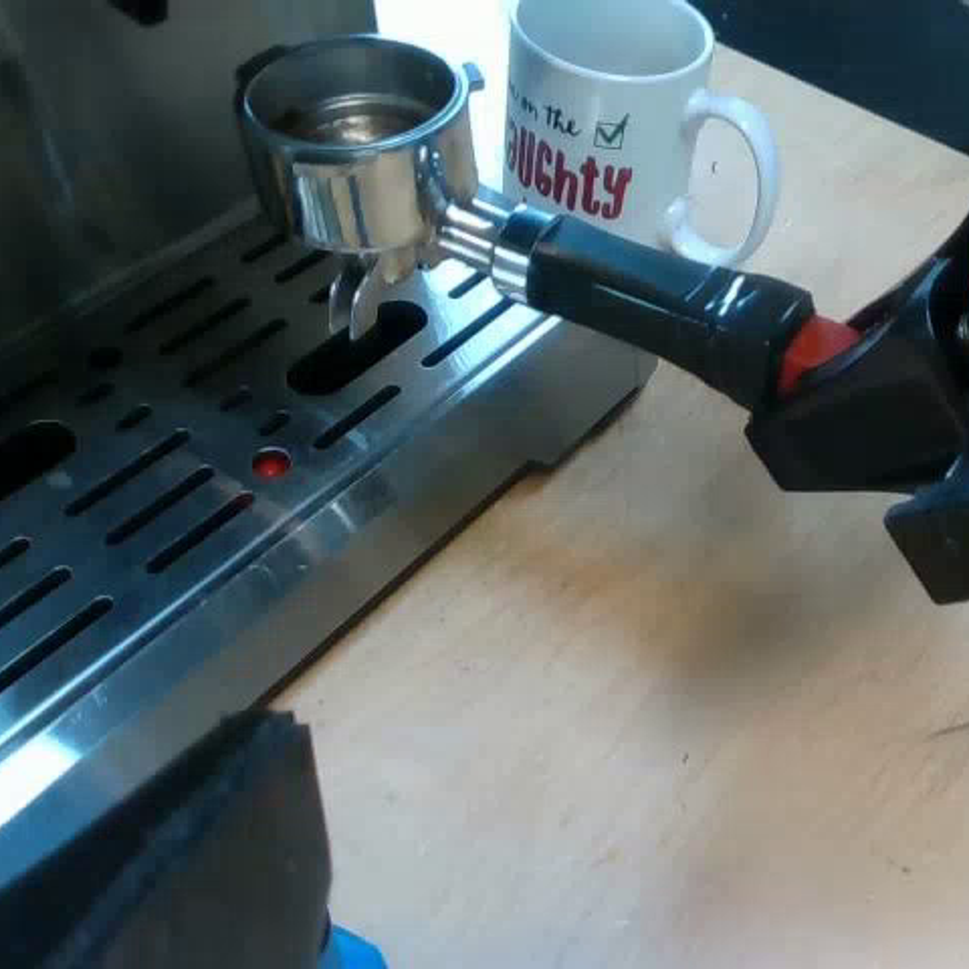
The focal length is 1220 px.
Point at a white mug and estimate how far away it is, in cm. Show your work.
Position in the image: (610, 101)
Edge pixels: (508, 124), (772, 136)
Apparent span = sqrt((772 - 508)**2 + (136 - 124)**2) = 264 px
Actual span ~ 10.6 cm
Depth = focal length * actual span / apparent span = 1220 * 10.6 / 264 = 49.0 cm
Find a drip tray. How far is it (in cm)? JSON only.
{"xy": [221, 473], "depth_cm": 35.4}
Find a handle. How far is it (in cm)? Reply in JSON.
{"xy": [723, 324], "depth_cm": 28.9}
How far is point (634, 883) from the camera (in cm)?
35.0
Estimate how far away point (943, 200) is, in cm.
61.2
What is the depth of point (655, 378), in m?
0.494
